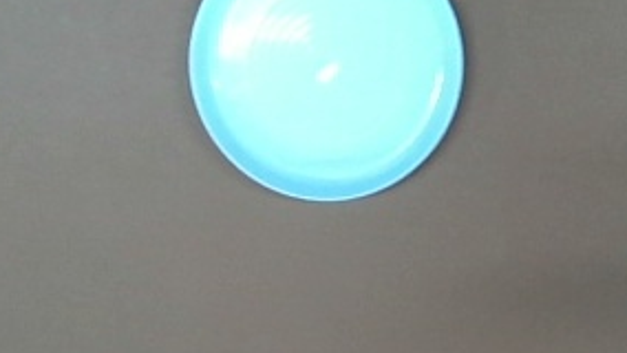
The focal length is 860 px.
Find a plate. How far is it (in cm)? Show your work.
Location: (325, 34)
Endpoints: (190, 61), (462, 61)
Span in pixels = 462 - 190 = 272 px
Real span: about 18.6 cm
Distance from the camera = focal length * real span / span in pixels = 860 * 18.6 / 272 = 58.8 cm
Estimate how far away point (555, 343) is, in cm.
62.9
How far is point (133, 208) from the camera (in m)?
0.621
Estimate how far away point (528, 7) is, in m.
0.588
